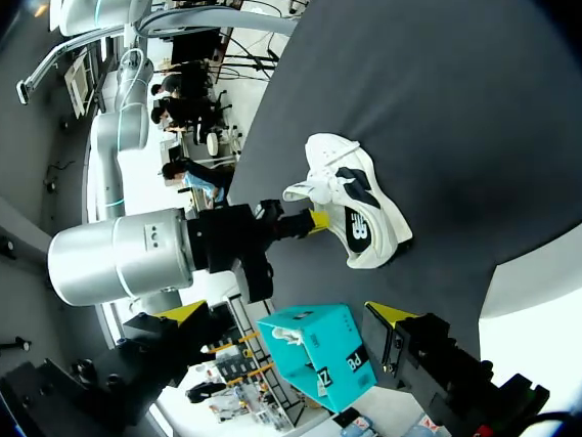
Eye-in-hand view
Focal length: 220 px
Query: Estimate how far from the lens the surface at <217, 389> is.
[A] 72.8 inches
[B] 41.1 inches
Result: [A] 72.8 inches
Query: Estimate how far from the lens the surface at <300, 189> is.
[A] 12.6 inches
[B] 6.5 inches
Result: [A] 12.6 inches
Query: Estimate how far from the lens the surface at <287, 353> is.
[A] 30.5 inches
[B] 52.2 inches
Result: [A] 30.5 inches
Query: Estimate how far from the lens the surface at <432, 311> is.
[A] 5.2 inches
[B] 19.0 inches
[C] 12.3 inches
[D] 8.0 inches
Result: [C] 12.3 inches
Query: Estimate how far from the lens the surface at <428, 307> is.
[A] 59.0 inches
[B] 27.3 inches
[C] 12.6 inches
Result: [C] 12.6 inches
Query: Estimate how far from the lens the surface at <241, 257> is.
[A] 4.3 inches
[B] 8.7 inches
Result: [B] 8.7 inches
